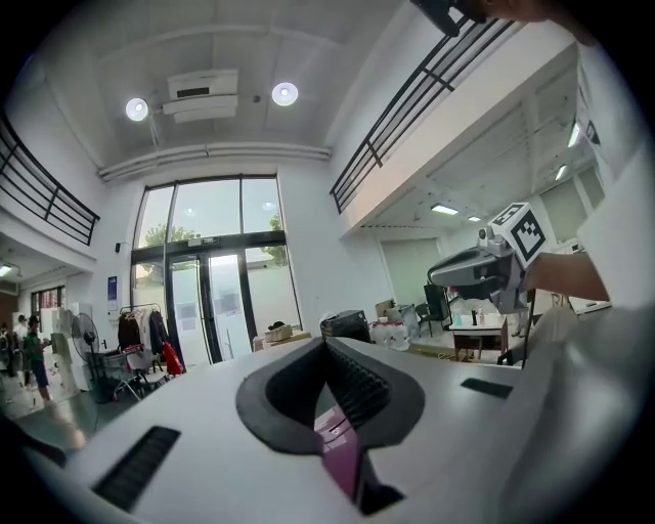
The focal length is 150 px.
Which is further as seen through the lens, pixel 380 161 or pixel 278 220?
pixel 278 220

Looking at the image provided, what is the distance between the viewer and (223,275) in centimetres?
275.7

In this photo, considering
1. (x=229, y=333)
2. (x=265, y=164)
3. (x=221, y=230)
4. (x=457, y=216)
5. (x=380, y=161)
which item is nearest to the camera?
(x=380, y=161)

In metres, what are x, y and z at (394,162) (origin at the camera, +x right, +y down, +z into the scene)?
(1.014, -1.419, 1.835)

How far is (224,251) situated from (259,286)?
1029 mm

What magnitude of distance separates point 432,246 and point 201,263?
274.46 inches

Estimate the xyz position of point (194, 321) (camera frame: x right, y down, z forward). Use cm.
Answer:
(-242.9, 113.5, 233.0)

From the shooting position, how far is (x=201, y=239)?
2.668 m

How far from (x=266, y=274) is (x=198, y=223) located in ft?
6.370

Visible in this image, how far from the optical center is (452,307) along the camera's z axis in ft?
12.437

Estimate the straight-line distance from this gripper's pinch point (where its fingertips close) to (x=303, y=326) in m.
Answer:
3.035

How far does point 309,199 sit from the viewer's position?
3628mm

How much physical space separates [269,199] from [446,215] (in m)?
5.084

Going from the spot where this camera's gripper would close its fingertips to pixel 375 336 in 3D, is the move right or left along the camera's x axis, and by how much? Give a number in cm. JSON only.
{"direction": "right", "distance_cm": 91.0}

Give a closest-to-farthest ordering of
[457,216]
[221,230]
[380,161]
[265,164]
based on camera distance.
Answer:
[380,161] < [221,230] < [265,164] < [457,216]

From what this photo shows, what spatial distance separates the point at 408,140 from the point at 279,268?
3133 mm

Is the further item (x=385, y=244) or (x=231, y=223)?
(x=385, y=244)

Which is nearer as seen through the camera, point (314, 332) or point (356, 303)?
point (314, 332)

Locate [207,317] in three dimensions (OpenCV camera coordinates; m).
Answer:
(-2.190, 1.054, 2.435)

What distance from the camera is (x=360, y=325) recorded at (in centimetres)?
221.5

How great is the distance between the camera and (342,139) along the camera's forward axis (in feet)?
10.558

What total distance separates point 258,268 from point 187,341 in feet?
6.722

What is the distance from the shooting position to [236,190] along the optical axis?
10.778 ft

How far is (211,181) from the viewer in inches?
122.36

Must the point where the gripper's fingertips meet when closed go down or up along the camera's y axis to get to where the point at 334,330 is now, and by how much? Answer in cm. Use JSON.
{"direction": "down", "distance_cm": 89.7}

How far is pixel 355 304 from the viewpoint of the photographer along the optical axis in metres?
3.339

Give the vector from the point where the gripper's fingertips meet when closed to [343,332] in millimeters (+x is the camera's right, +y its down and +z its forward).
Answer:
(290, 953, 1986)
